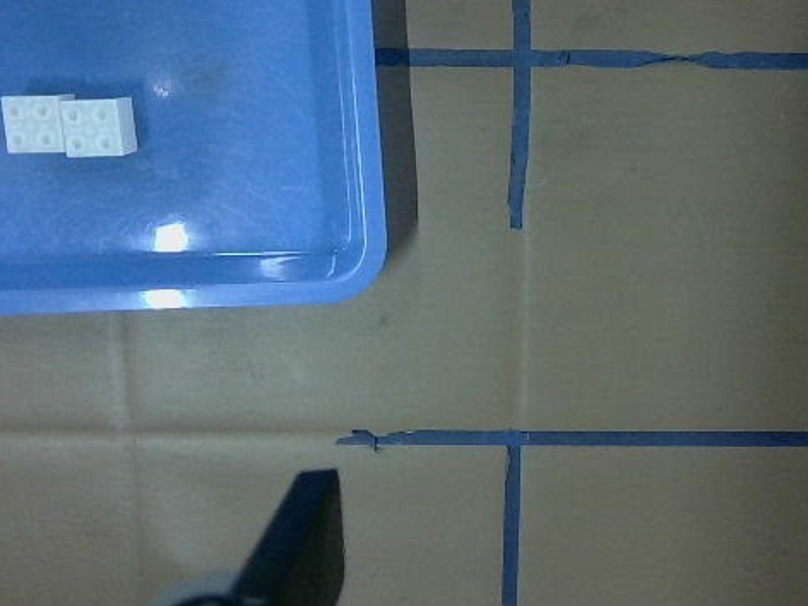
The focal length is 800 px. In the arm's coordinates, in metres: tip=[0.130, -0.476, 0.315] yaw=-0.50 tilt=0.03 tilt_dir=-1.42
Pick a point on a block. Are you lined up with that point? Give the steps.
Block: at (100, 129)
Spot straight below the gripper: (530, 219)
Gap right in the image ~ -0.241 m
Gap up in the image ~ 0.061 m
Image right, in the arm's axes = (cos(yaw), sin(yaw)) = (cos(-0.50), sin(-0.50)) = (0.878, -0.479)
Image up, in the arm's axes = (-sin(yaw), cos(yaw)) = (0.479, 0.878)
Move = gap right * image right + gap up * image up = -0.241 * (0.878, -0.479) + 0.061 * (0.479, 0.878) = (-0.182, 0.169) m
New position = tip + move = (0.130, -0.476) + (-0.182, 0.169) = (-0.052, -0.307) m
Length of the move = sqrt((-0.182)**2 + 0.169**2) = 0.248 m
Lined up (within 0.02 m)? 0.248 >= 0.02, so no
